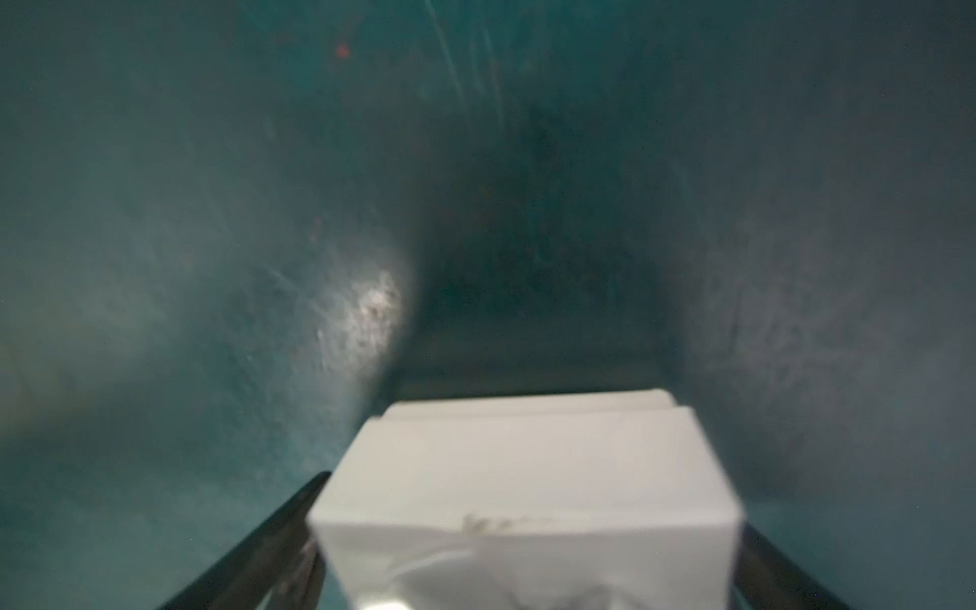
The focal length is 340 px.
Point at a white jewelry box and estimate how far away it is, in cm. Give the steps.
Pixel: (527, 475)
Edges: (317, 499), (738, 499)
Size in pixels = 738 - 317 = 421 px
Real size ≈ 8.0 cm
Distance = focal length * real size / size in pixels = 340 * 8.0 / 421 = 6.5 cm
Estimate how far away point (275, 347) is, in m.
0.093
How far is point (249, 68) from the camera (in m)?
0.067
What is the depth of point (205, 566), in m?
0.141
